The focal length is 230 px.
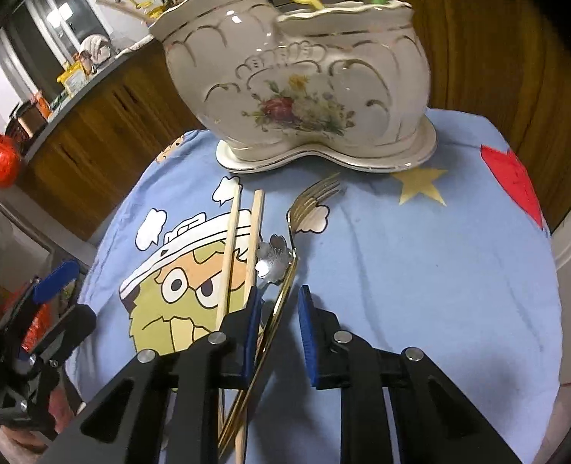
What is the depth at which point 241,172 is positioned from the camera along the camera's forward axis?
17.5 cm

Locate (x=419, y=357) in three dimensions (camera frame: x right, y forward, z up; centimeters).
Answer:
(4.8, 6.3, -4.3)

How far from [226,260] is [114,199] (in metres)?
1.39

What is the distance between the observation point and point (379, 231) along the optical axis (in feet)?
0.44

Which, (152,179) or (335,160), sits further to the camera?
(152,179)

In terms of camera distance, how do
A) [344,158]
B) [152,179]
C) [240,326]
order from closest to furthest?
1. [240,326]
2. [344,158]
3. [152,179]

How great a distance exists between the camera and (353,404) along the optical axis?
4.7cm

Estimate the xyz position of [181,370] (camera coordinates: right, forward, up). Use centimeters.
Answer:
(-3.2, 5.8, -4.3)

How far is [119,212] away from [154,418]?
10.93 inches

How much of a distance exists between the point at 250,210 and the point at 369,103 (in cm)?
11.6

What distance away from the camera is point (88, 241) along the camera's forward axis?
43.61 inches

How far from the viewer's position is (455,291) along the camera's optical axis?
0.327 ft

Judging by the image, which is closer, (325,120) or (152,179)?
(325,120)

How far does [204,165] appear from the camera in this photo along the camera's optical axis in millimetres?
228

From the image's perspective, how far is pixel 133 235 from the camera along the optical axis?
0.684 feet

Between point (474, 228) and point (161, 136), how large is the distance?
55.05 inches

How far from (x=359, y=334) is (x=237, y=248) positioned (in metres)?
0.10

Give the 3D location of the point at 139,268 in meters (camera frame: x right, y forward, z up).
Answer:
(-0.135, 0.182, -0.033)

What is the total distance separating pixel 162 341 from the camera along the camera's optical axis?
13.6 cm

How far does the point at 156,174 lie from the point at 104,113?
43.26 inches

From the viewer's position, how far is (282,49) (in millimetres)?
98

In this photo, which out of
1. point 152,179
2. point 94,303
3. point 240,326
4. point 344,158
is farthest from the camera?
point 152,179

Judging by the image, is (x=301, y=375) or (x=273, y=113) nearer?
(x=301, y=375)
